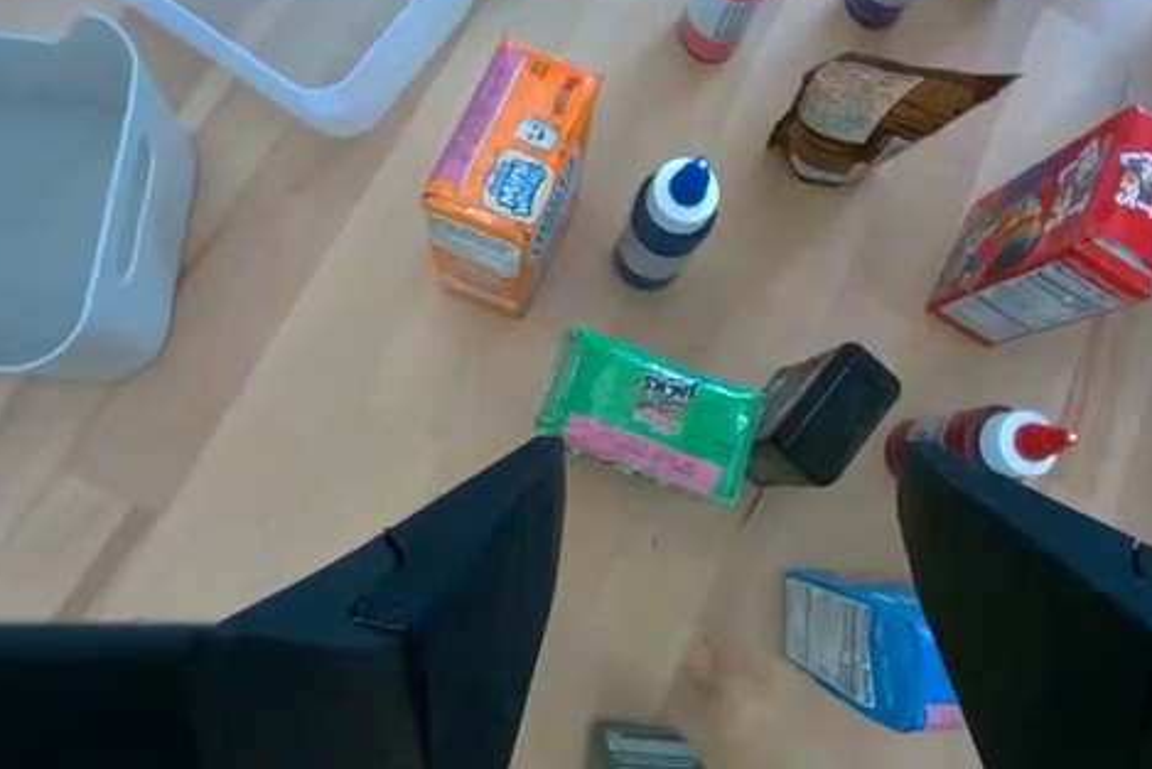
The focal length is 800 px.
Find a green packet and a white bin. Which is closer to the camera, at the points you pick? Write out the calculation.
Green packet: pixel (652, 416), depth ≈ 26.3 cm
White bin: pixel (28, 170), depth ≈ 35.7 cm
Depths: 26.3 < 35.7
Answer: green packet
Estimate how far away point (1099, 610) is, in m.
0.064
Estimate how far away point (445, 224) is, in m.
0.278
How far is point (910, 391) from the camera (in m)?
0.418
